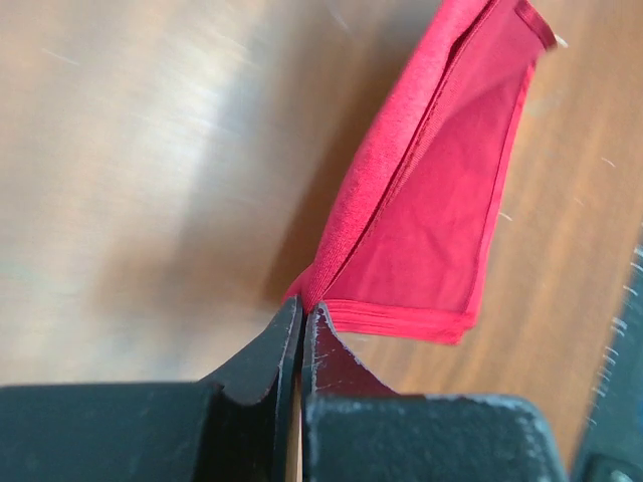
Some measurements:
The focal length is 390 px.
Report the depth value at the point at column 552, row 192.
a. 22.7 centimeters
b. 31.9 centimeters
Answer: b. 31.9 centimeters
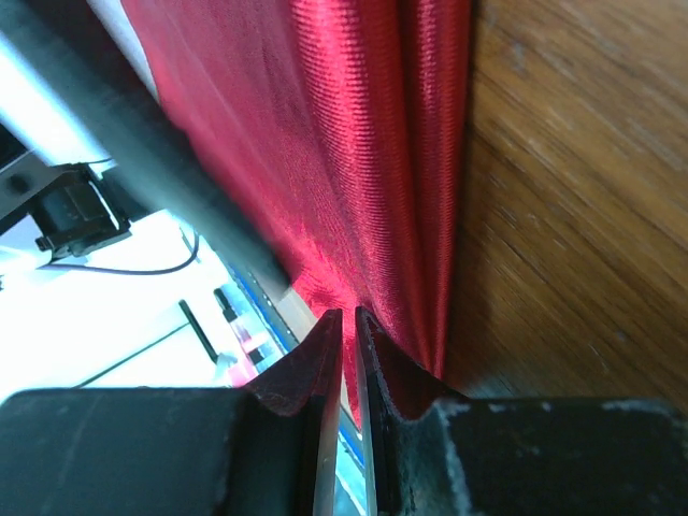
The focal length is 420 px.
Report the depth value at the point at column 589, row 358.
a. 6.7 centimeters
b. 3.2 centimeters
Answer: a. 6.7 centimeters
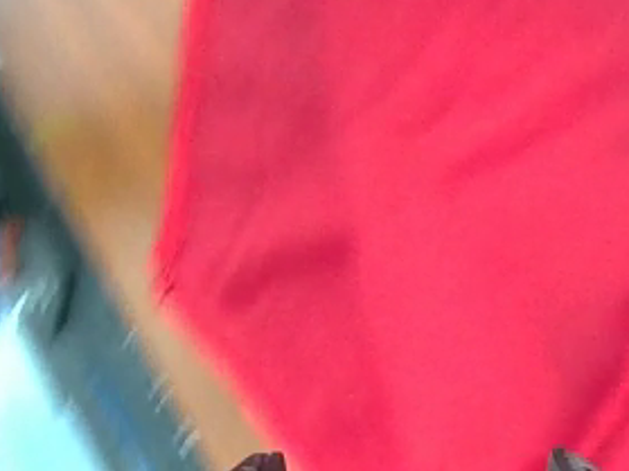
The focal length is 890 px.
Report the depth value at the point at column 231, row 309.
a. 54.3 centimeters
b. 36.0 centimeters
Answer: b. 36.0 centimeters
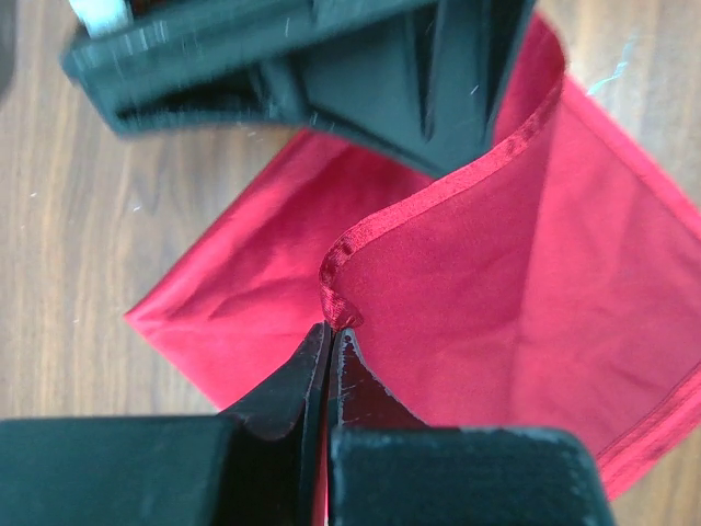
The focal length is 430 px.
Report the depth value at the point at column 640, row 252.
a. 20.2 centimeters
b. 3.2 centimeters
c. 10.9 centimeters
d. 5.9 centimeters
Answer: a. 20.2 centimeters
